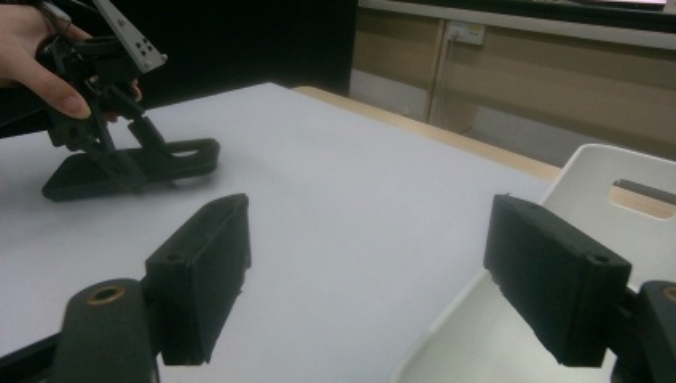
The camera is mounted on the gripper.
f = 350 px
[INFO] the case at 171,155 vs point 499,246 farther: The case at 171,155.
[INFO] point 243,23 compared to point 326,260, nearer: Point 326,260.
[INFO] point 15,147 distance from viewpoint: 418 millimeters.
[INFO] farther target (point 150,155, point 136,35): Point 150,155.
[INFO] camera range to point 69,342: 49 millimeters.
